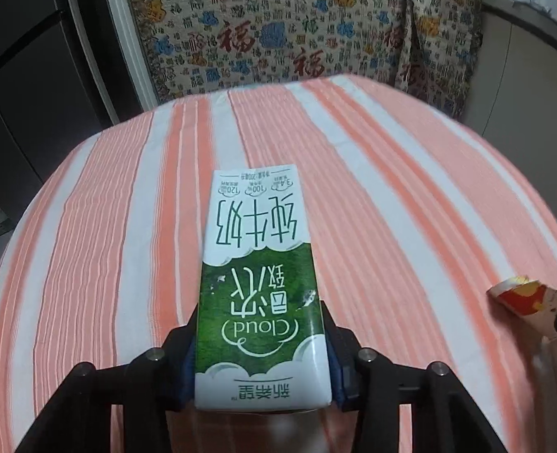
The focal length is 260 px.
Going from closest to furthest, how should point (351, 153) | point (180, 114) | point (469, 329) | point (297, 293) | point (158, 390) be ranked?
point (158, 390) → point (297, 293) → point (469, 329) → point (351, 153) → point (180, 114)

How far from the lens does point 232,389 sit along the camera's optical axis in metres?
0.07

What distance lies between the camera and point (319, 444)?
85 millimetres

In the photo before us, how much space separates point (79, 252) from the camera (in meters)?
0.16

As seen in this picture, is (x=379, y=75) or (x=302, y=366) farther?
(x=379, y=75)

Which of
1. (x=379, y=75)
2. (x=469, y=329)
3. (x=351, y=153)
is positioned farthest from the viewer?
(x=379, y=75)

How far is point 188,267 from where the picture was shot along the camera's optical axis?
0.490 ft

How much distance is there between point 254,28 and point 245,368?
2.860 feet

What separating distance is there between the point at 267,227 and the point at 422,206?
14.0cm

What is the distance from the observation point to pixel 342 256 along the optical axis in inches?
6.03

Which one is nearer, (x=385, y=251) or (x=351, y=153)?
(x=385, y=251)

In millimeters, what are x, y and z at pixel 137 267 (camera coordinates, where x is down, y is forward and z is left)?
(27, 149, 94)

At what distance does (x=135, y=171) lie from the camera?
0.22 metres

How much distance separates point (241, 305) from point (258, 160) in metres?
0.15

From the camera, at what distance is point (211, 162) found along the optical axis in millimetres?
217

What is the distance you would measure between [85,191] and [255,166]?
0.18 metres

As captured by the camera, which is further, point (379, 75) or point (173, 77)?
point (379, 75)

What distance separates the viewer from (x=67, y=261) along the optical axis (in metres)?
0.15

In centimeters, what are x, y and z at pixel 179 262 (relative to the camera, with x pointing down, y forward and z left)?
(2.3, 15.2, 6.3)

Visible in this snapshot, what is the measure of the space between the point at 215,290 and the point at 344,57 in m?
0.97

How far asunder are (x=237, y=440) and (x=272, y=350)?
61 millimetres

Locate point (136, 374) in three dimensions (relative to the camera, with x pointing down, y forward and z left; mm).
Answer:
(45, 58, 43)

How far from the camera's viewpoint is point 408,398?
0.200 ft
